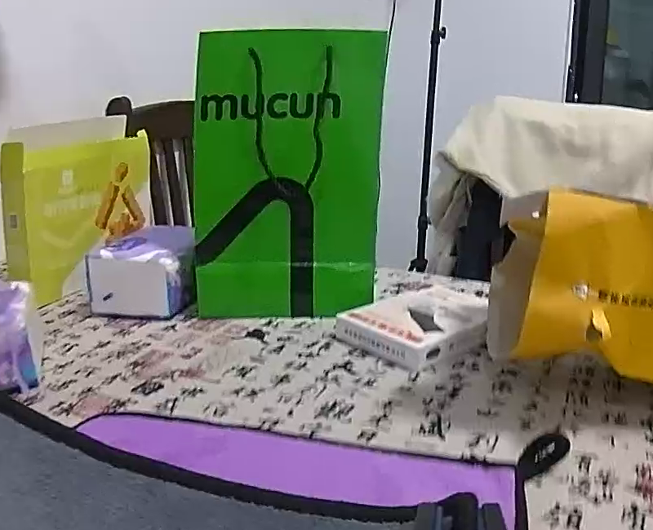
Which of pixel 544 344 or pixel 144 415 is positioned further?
pixel 144 415

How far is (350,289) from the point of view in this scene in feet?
1.907

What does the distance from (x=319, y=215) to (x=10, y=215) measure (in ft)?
1.174

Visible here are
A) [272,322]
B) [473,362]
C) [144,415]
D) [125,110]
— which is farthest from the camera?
[125,110]

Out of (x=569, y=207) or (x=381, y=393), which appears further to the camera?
(x=381, y=393)

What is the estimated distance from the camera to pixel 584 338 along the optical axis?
33.5cm

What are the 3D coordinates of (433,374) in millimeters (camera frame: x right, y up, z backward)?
(81, -84, -456)

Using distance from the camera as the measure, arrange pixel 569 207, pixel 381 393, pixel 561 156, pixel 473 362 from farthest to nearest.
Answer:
pixel 561 156, pixel 473 362, pixel 381 393, pixel 569 207

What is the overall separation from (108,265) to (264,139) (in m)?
0.197

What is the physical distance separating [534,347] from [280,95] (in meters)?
0.327

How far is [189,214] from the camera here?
117.5 centimetres

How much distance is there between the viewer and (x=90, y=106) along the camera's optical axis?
1.016 metres

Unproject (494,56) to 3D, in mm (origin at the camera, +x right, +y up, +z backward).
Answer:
(488, 666, -1773)

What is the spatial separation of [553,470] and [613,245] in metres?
0.139

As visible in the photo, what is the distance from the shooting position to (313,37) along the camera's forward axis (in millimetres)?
526

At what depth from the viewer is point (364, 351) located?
0.504 m

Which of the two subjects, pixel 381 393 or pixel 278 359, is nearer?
pixel 381 393

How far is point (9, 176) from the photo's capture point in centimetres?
60.7

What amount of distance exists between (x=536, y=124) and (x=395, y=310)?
0.942 meters

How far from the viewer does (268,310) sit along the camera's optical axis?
1.919 feet

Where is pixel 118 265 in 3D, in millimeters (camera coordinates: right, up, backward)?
(-207, 6, -580)

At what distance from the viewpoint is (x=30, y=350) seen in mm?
435
